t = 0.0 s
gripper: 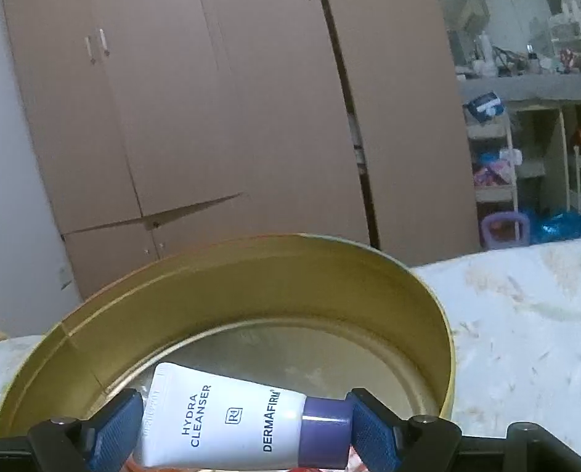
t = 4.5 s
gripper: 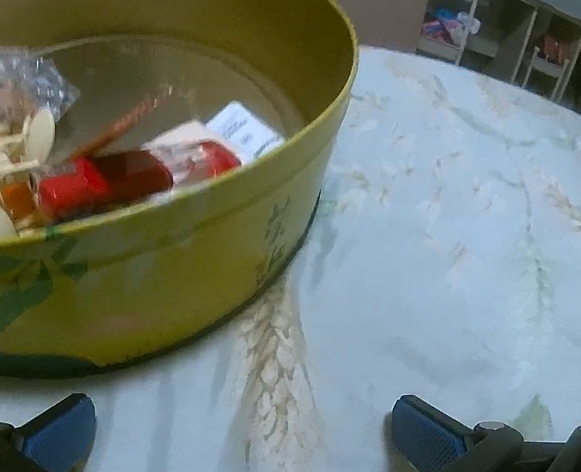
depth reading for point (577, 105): 193.5 cm
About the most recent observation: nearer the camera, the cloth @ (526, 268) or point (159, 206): point (159, 206)
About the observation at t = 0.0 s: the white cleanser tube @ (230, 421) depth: 11.7 cm
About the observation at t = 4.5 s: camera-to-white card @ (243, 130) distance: 22.9 cm
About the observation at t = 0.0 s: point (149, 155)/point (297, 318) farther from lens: point (149, 155)
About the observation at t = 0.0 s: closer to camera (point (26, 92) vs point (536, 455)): point (536, 455)
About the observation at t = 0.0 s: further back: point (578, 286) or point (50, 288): point (50, 288)
